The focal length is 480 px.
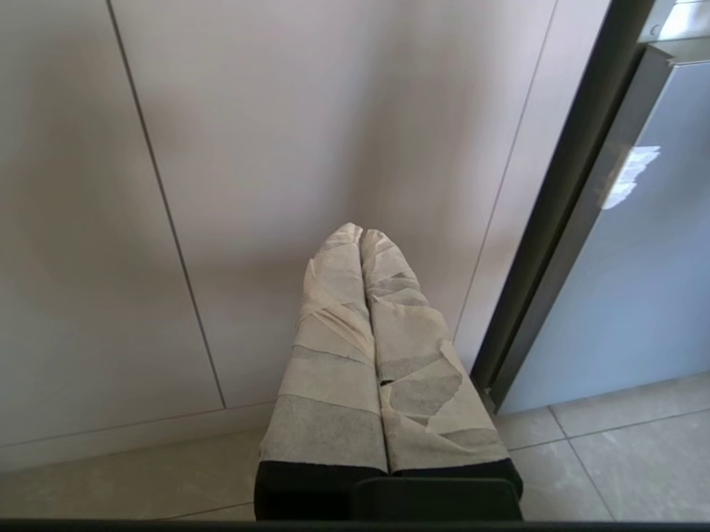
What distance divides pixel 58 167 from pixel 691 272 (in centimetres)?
95.6

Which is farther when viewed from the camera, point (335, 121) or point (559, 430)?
point (559, 430)

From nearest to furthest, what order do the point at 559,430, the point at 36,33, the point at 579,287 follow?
the point at 36,33, the point at 579,287, the point at 559,430

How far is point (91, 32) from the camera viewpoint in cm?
43.0

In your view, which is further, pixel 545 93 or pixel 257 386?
pixel 257 386

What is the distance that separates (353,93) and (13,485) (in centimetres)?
95.9

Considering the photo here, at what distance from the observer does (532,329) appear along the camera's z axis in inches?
35.20

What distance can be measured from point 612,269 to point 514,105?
33.2cm

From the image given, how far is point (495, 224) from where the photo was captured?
0.77m

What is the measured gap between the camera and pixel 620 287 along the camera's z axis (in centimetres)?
83.3

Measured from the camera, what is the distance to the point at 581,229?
2.384 ft

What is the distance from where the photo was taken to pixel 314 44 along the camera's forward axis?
499mm

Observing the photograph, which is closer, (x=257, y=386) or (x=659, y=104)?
(x=659, y=104)

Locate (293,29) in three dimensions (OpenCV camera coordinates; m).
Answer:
(-0.062, -0.234, 0.482)

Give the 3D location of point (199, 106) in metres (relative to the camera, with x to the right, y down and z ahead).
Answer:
(-0.166, -0.170, 0.508)

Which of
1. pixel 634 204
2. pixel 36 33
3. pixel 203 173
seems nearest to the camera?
pixel 36 33

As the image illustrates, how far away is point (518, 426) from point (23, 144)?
1.04 metres

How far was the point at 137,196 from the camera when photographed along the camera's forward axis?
56.1 cm

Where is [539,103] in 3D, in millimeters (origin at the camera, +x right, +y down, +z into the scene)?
(228, -203, 635)

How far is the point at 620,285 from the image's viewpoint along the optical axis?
829mm

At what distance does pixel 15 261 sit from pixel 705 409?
139.7cm

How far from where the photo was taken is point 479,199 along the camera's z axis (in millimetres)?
725

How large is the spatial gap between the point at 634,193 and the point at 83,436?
0.99 m
